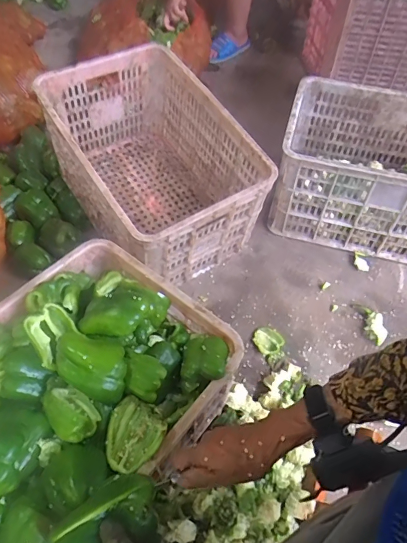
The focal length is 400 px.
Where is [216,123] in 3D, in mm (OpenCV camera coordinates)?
(34, -391, 1056)

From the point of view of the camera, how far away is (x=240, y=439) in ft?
1.50

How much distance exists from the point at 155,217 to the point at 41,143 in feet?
1.90

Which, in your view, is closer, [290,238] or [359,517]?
[359,517]

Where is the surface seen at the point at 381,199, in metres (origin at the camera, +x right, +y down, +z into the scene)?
(0.454, -0.182, 1.016)

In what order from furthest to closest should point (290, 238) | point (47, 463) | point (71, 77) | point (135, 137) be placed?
point (135, 137) → point (290, 238) → point (71, 77) → point (47, 463)

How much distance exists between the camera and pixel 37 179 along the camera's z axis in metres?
1.26

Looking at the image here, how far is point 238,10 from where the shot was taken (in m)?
2.15

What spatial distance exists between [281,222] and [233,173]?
22.3 centimetres

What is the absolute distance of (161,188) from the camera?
1271 mm

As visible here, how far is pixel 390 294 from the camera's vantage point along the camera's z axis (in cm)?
111.2

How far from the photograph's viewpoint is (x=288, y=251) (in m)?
1.19

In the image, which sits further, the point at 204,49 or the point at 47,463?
the point at 204,49

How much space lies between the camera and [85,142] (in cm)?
125.7

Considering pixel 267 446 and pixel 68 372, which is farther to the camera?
pixel 68 372

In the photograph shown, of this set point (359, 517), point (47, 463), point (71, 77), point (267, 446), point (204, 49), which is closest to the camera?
point (359, 517)

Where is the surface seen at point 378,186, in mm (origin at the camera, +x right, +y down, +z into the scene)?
(433, -209, 987)

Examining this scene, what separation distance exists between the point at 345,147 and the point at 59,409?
3.923ft

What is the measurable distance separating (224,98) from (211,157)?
3.944 feet

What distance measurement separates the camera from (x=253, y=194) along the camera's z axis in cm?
90.1

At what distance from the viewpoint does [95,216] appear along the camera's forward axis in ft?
3.61

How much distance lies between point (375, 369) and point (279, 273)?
29.06 inches

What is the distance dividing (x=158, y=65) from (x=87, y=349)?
3.078 ft
